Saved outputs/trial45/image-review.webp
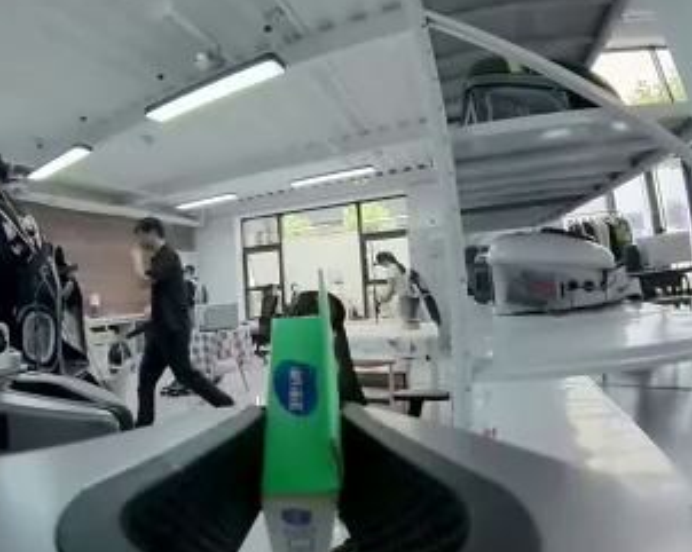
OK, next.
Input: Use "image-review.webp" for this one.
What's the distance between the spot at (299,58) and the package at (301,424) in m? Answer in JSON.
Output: {"result_m": 2.64}
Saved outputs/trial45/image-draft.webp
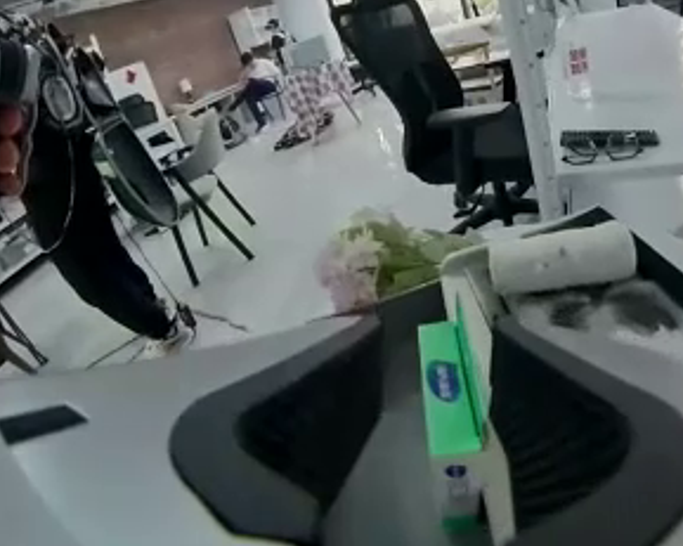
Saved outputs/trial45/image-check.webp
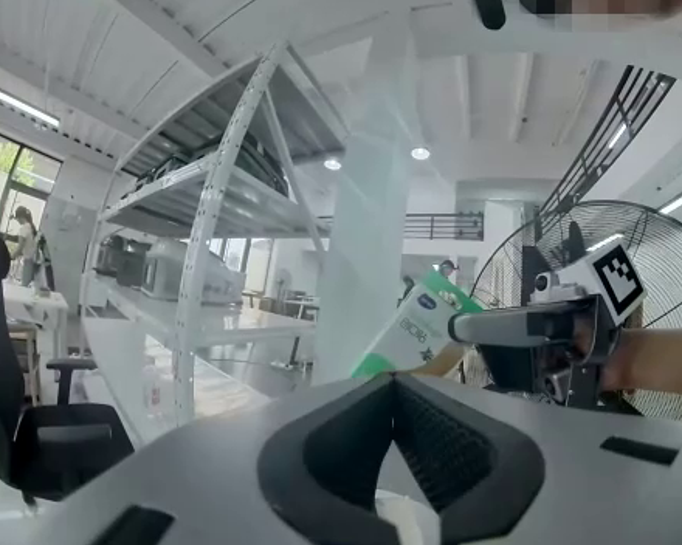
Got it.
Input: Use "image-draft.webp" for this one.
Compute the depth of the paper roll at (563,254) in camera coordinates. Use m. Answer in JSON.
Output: {"result_m": 0.18}
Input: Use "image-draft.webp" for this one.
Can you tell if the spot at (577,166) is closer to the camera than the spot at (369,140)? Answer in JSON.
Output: {"result": true}
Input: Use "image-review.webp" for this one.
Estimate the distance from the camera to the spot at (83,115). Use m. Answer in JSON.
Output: {"result_m": 2.64}
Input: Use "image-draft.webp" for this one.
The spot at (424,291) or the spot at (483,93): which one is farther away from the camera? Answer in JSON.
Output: {"result": "spot at (483,93)"}
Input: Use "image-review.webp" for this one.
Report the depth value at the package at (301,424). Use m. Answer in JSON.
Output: {"result_m": 0.09}
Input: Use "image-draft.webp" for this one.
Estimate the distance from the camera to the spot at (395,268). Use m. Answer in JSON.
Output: {"result_m": 0.31}
